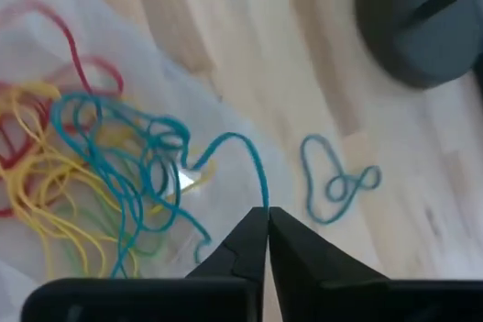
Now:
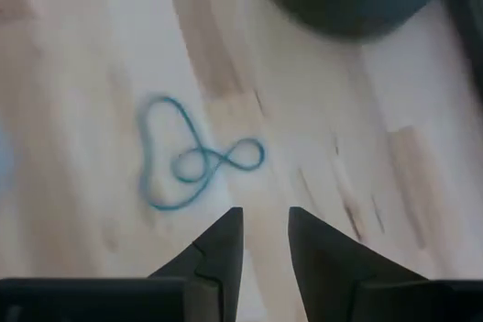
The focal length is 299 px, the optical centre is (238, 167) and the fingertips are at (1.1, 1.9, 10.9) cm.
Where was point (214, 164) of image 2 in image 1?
[352, 186]
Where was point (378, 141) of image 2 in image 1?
[439, 162]
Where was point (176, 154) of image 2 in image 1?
[327, 180]
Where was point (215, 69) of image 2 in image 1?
[342, 112]
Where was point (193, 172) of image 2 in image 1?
[338, 193]
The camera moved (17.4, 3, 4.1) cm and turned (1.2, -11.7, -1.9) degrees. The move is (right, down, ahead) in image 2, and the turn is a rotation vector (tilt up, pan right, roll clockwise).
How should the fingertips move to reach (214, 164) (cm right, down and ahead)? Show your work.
Same point in image 1: (352, 186)
Lens distortion: small
With the camera's turn undone = (352, 186) rotated by (-1.2, 11.7, 1.9) degrees = (428, 200)
Shift in x = 428 − 214 = 214 px
Pixels from centre = 428 − 238 = 190 px
Depth = (focal length × move right − pixels from centre × move ahead) / shift = (299 × 17.4 − 190 × 4.1) / 214 = (5202.6 − 779) / 214 = 4423.6 / 214 = 20.7 cm
Right of the camera = (x − centre x) × depth / focal length = (214 − 238) × 20.7 / 299 = -1.7 cm
Down from the camera = (y − centre y) × depth / focal length = (164 − 167) × 20.7 / 299 = -0.2 cm
Offset = (right, down, depth) − fingertips = (-1.7, -0.2, 20.7) − (1.1, 1.9, 10.9) = (-2.8, -2.1, 9.8) cm
If I closed now, would that point be between the fingertips? no
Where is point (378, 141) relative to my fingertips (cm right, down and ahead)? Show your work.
Same point in image 1: (439, 162)
Lens distortion: small
With the camera's turn undone = (439, 162) rotated by (-1.2, 11.7, 1.9) degrees = (543, 177)
Shift in x = 543 − 378 = 165 px
Pixels from centre = 543 − 238 = 305 px
Depth = (focal length × move right − pixels from centre × move ahead) / shift = (299 × 17.4 − 305 × 4.1) / 165 = (5202.6 − 1250.5) / 165 = 3952.1 / 165 = 24.0 cm
Right of the camera = (x − centre x) × depth / focal length = (378 − 238) × 24.0 / 299 = 11.2 cm
Down from the camera = (y − centre y) × depth / focal length = (141 − 167) × 24.0 / 299 = -2.1 cm
Offset = (right, down, depth) − fingertips = (11.2, -2.1, 24.0) − (1.1, 1.9, 10.9) = (10.1, -4.0, 13.1) cm
If I closed now, would that point be between the fingertips? no
